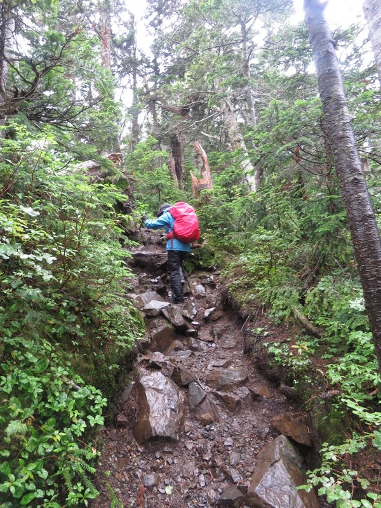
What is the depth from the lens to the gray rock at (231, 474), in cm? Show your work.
Edges: (222, 465), (240, 481)
True span parallel to the image plane ≈ 30.6 cm
Apparent span = √((240 - 222)² + (481 - 465)²) = 24 px
Focal length ≈ 260 px
Distance = focal length · true span / apparent span = 260 · 30.6 / 24 = 331.5 cm
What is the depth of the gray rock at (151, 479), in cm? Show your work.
Edges: (142, 479), (159, 479)
True span parallel to the image plane ≈ 19.8 cm
Apparent span = 159 - 142 = 17 px
Distance = focal length · true span / apparent span = 260 · 19.8 / 17 = 302.8 cm
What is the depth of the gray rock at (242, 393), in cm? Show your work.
Edges: (236, 388), (247, 396)
True span parallel to the image plane ≈ 23.3 cm
Apparent span = √((247 - 236)² + (396 - 388)²) = 14 px
Distance = focal length · true span / apparent span = 260 · 23.3 / 14 = 432.7 cm
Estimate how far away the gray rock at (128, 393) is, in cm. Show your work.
Edges: (133, 381), (122, 401)
True span parallel to the image plane ≈ 35.3 cm
Apparent span = √((133 - 122)² + (401 - 381)²) = 23 px
Distance = focal length · true span / apparent span = 260 · 35.3 / 23 = 399.0 cm
